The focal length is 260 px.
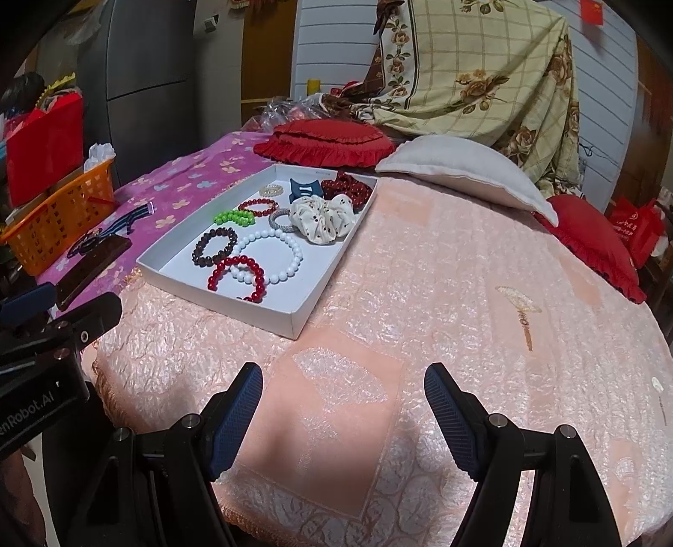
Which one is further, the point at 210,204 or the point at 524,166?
the point at 524,166

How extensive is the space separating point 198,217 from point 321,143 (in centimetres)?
35.1

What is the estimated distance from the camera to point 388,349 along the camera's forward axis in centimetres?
21.7

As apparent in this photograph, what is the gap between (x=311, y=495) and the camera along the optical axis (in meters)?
0.121

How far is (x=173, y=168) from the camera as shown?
0.612m

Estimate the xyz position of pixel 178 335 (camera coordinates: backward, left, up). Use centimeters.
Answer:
(-20.5, 14.5, -5.4)

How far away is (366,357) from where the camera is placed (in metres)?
0.209

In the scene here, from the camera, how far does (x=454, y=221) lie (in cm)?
43.0

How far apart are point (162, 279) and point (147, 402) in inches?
5.16

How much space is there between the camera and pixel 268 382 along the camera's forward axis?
18.3 centimetres

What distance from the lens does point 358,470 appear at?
13.7 cm

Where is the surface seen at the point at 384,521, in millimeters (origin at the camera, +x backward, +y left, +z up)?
(-108, -30, -153)

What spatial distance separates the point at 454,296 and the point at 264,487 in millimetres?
262

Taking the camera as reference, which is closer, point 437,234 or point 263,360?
point 263,360

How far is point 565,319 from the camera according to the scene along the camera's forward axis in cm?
26.2

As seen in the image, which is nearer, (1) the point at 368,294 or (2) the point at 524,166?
(1) the point at 368,294

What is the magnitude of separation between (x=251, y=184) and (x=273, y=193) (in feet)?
0.152

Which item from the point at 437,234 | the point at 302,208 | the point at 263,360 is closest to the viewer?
the point at 263,360

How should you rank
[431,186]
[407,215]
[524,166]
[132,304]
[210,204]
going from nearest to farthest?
1. [132,304]
2. [210,204]
3. [407,215]
4. [431,186]
5. [524,166]

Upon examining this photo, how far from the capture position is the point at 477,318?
0.254m

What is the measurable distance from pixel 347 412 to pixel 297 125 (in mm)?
676

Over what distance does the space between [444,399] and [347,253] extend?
0.246 metres

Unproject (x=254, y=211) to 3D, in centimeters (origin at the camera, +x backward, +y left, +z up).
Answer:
(-37.3, 12.1, 9.4)
